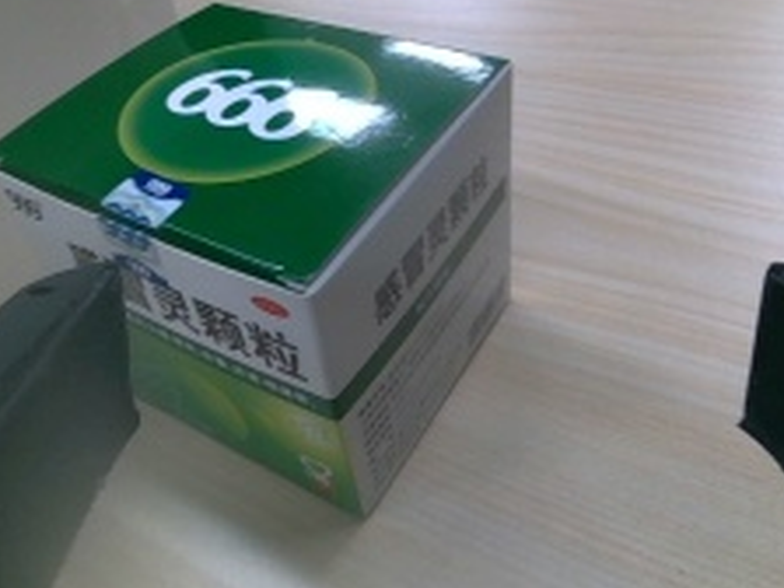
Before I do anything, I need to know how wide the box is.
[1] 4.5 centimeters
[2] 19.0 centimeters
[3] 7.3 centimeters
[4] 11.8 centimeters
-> [4]
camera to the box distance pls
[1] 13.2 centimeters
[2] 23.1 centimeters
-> [1]
